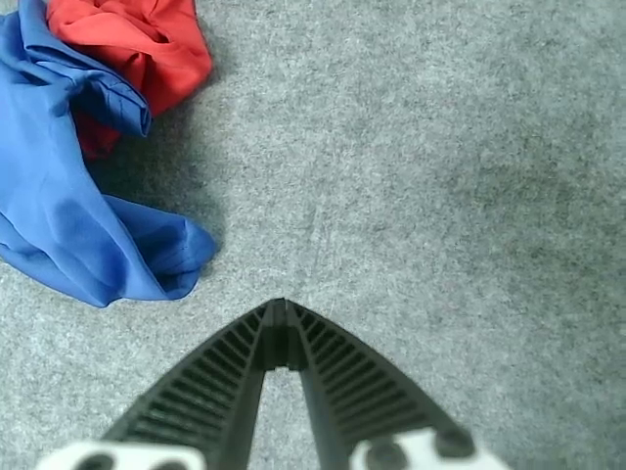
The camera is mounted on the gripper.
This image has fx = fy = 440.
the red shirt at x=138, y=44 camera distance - 24.5 cm
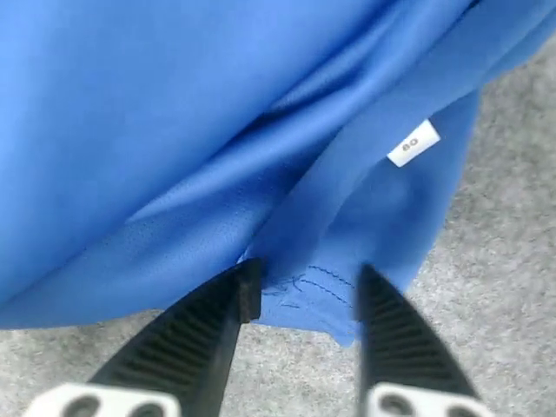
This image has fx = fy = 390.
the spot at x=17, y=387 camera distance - 17.5 cm
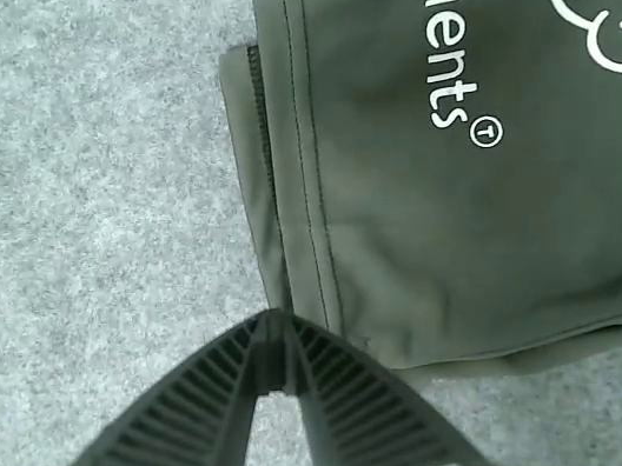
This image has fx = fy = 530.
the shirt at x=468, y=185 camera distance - 20.8 cm
